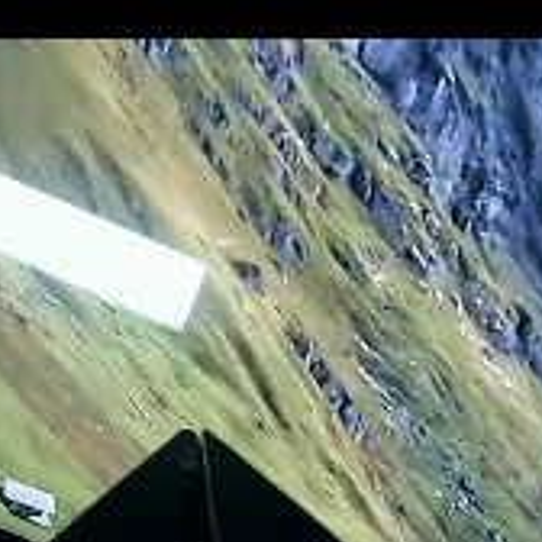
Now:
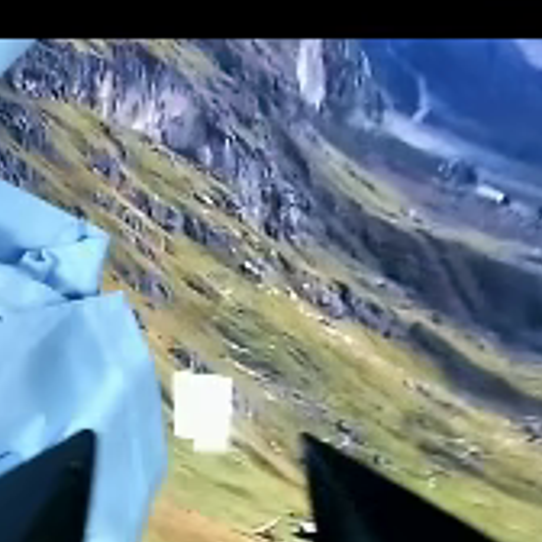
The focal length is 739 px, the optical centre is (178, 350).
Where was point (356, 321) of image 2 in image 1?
[525, 362]
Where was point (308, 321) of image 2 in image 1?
[467, 344]
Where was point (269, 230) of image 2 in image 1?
[456, 217]
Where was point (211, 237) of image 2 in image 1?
[381, 201]
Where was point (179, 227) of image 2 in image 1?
[344, 176]
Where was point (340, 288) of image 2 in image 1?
[519, 317]
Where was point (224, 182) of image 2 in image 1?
[420, 135]
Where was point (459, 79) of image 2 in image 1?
out of view
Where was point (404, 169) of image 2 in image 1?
out of view
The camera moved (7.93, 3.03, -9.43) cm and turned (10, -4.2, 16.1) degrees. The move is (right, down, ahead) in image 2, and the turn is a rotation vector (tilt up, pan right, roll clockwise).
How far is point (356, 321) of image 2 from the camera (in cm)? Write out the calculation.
Match in image 1: (525, 362)
Lens distortion: small
With the camera's turn undone = (525, 362) rotated by (-10, 4.2, -16.1) degrees = (603, 384)
Parallax in x = 603 − 356 = 247 px
Pixels from centre = 603 − 178 = 425 px
Depth = (focal length × move right − pixels from centre × move ahead) ÷ parallax = (739 × 7.93 − 425 × (-9.43)) ÷ 247 = (5860.27 − (-4007.75)) ÷ 247 = 9868.02 ÷ 247 = 40.0 cm
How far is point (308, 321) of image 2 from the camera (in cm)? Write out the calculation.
Match in image 1: (467, 344)
Lens distortion: small
With the camera's turn undone = (467, 344) rotated by (-10, 4.2, -16.1) degrees = (537, 383)
Parallax in x = 537 − 308 = 229 px
Pixels from centre = 537 − 178 = 359 px
Depth = (focal length × move right − pixels from centre × move ahead) ÷ parallax = (739 × 7.93 − 359 × (-9.43)) ÷ 229 = (5860.27 − (-3385.37)) ÷ 229 = 9245.64 ÷ 229 = 40.4 cm
